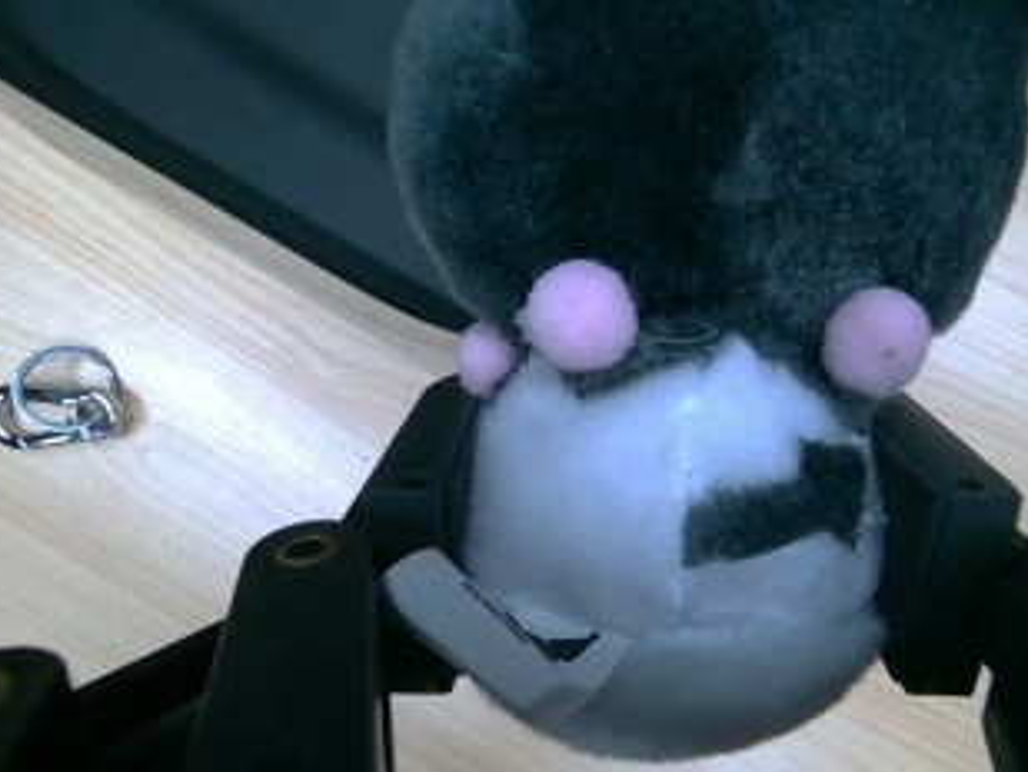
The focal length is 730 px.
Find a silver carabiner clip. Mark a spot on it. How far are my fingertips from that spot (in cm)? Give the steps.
Where the fingertips would meet: at (654, 441), depth ~ 11.2 cm
Silver carabiner clip: at (24, 427), depth ~ 25.3 cm
Forward = object depth - fingertip depth = 25.3 - 11.2 = 14.1 cm
Right of the fingertips ~ -21.1 cm
Down from the fingertips ~ 0.4 cm
Total distance = sqrt(forward**2 + right**2 + down**2) = sqrt(14.1**2 + (-21.1)**2 + 0.4**2) = 25.4 cm
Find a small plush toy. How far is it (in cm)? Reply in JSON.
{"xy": [710, 174], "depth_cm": 6.7}
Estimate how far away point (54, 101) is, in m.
0.250
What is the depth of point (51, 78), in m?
0.251
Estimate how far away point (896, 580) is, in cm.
8.1
